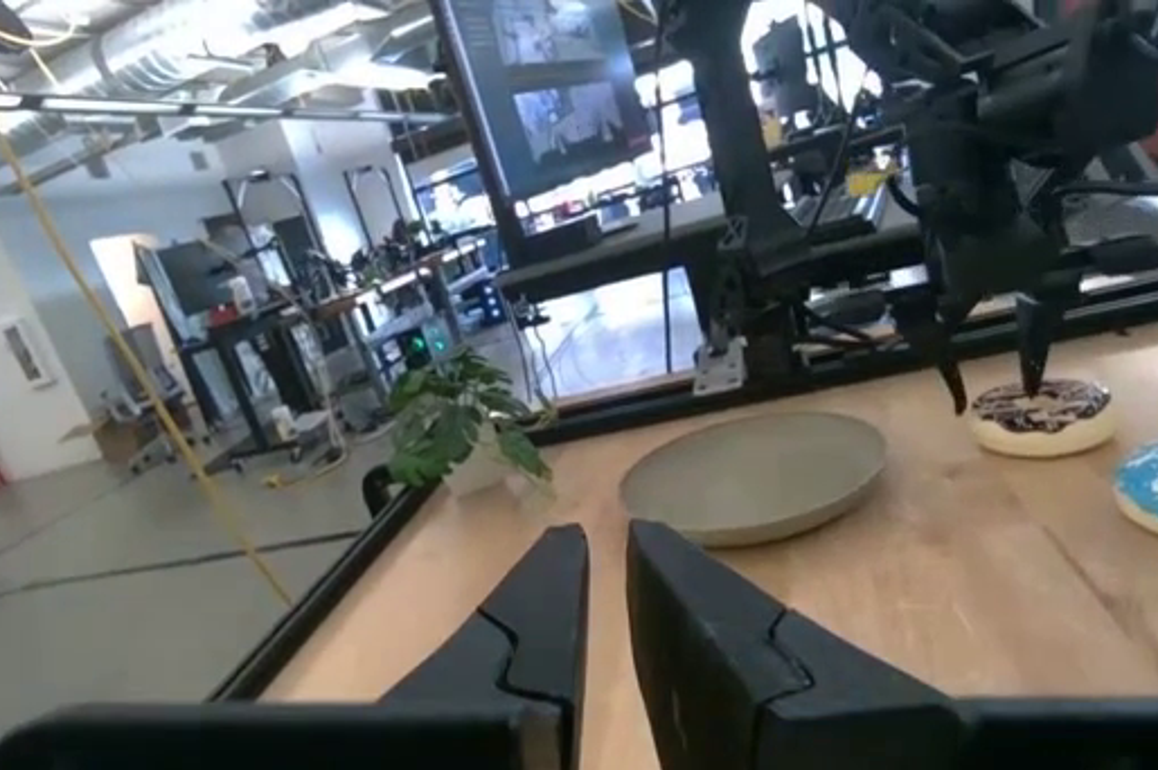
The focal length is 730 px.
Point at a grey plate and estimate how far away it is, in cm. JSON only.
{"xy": [767, 473], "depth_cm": 56.3}
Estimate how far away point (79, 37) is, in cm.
405.5
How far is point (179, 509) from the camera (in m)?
3.89
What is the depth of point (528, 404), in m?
0.77
